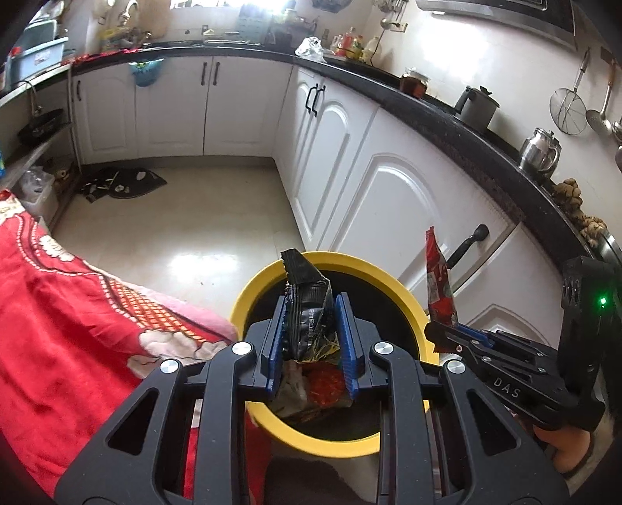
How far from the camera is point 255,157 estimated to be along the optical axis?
1345 millimetres

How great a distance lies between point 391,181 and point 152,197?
3.781ft

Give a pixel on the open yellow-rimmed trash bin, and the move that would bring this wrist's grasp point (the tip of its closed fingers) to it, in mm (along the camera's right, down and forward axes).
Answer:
(404, 295), offset (139, 36, 201)

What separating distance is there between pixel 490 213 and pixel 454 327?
18.5 centimetres

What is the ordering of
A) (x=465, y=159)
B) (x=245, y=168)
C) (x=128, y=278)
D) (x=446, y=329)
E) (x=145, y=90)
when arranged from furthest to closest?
(x=245, y=168)
(x=145, y=90)
(x=128, y=278)
(x=465, y=159)
(x=446, y=329)

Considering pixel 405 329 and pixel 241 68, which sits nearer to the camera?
pixel 405 329

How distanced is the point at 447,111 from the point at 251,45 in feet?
3.835

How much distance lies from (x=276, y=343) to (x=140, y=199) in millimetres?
1285

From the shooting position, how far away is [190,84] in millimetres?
880

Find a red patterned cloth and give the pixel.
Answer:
(78, 310)

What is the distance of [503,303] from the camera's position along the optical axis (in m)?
0.235

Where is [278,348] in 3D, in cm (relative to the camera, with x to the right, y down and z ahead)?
(-1.2, 3.9, 8.6)

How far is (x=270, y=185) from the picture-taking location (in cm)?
132.8

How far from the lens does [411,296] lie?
0.329 meters

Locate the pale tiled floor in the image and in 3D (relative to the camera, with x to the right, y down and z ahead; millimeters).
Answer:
[175,232], at (-598, -63, 934)

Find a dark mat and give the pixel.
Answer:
[124, 182]

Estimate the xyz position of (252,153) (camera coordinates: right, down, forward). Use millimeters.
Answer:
(-346, -557, 1315)

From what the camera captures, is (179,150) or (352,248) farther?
(179,150)

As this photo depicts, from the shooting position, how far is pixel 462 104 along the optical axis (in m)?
0.567

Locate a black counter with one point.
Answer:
(466, 128)

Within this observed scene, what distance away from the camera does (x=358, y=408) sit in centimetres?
33.8

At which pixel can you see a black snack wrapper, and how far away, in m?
[308, 299], 0.113 m

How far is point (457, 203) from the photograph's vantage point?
0.309 m
